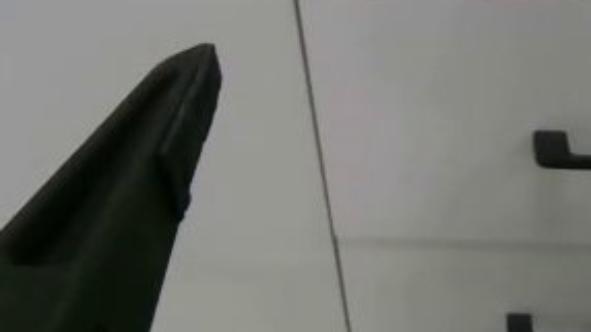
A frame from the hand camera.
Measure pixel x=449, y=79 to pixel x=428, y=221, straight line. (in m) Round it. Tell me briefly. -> ~0.13m
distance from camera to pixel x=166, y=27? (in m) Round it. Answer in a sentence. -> Its depth is about 0.38m.
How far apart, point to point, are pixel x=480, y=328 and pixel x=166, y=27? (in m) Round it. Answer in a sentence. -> It comes to 0.35m.
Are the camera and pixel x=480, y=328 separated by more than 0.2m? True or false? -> true
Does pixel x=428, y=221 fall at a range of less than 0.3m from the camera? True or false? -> false
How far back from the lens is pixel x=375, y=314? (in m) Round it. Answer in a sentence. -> I'd say 0.56m.
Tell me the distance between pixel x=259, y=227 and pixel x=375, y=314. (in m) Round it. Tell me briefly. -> Roughly 0.13m in a straight line.
